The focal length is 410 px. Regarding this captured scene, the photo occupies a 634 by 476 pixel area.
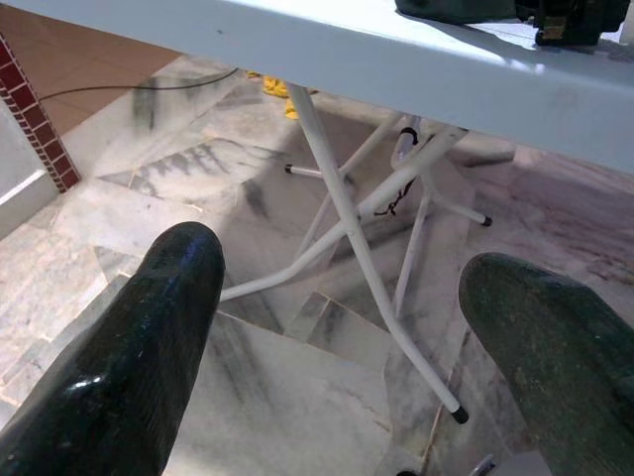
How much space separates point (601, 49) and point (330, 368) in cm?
76.7

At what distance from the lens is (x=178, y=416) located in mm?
74

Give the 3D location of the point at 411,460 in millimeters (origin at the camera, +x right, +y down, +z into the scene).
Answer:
(175, 434, 770)

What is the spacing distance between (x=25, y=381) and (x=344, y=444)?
646 millimetres

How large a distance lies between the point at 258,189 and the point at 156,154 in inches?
14.05

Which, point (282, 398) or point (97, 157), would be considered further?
point (97, 157)

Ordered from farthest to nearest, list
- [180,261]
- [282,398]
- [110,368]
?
[282,398] > [180,261] > [110,368]

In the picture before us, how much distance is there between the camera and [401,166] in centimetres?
57.0

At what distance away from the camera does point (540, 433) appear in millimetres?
75

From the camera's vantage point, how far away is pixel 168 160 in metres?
1.212

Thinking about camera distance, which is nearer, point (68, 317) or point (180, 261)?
point (180, 261)

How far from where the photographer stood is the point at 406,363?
2.855 ft

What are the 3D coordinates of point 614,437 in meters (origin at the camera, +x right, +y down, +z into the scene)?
(0.044, 0.030, 0.060)

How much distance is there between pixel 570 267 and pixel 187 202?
1.028 m

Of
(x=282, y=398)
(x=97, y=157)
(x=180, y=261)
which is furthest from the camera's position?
(x=97, y=157)

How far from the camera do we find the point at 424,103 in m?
0.218

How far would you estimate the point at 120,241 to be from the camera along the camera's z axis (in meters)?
1.011

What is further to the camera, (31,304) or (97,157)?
(97,157)

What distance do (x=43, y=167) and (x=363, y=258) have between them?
35.01 inches

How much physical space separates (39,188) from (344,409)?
3.085 ft

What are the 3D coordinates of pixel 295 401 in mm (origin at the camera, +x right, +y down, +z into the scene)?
(-51, 338, 817)

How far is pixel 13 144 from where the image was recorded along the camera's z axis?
0.953m

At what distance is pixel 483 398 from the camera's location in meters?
0.840
